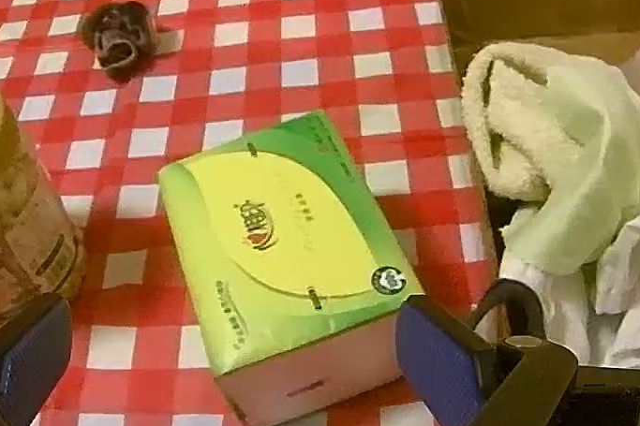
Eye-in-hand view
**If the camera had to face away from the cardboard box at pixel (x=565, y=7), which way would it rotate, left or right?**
Left.

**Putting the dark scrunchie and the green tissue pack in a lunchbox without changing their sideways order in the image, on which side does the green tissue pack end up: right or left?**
Right.

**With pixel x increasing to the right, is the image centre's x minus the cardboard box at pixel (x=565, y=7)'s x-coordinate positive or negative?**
Negative.

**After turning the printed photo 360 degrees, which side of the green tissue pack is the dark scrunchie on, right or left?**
Left.

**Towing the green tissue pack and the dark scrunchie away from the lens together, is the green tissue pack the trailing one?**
Yes.

